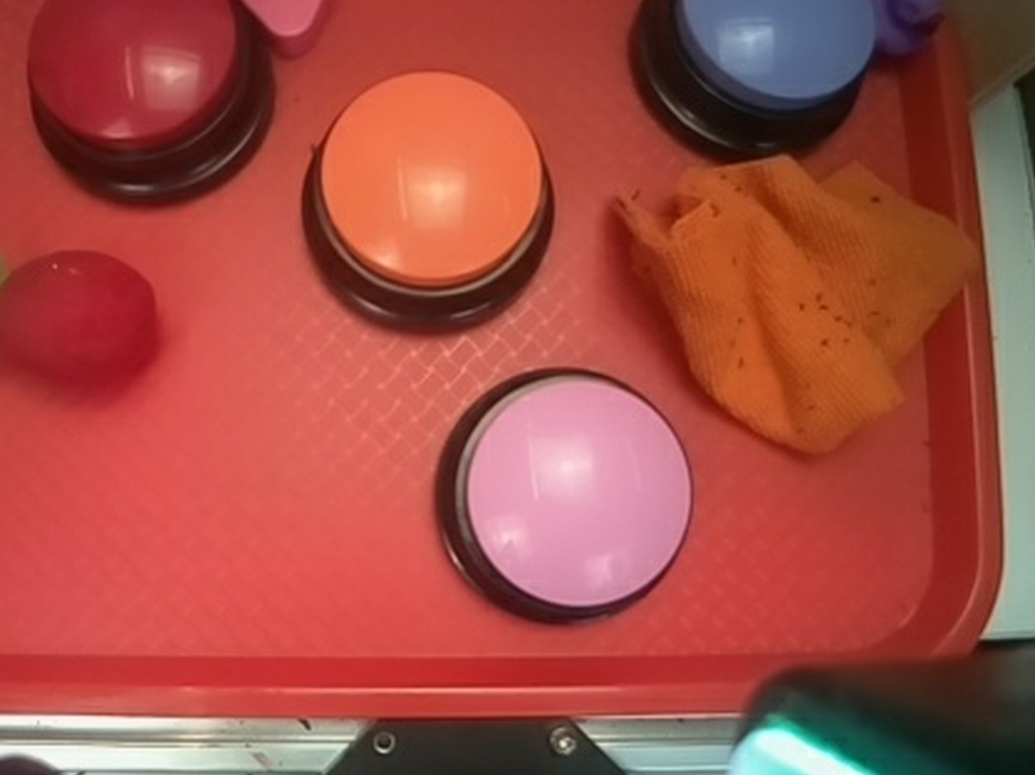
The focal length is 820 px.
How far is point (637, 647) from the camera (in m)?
0.280
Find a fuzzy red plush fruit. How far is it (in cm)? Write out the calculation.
Pixel: (73, 318)
Endpoints: (51, 253), (51, 380)
Apparent size = 380 - 253 = 127 px
True size ~ 3.9 cm
Distance = focal length * true size / apparent size = 820 * 3.9 / 127 = 25.2 cm
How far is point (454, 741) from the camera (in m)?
0.267
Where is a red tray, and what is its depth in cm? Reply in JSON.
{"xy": [231, 602], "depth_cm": 27.9}
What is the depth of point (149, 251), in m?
0.284
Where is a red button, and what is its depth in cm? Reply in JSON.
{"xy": [147, 68], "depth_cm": 25.6}
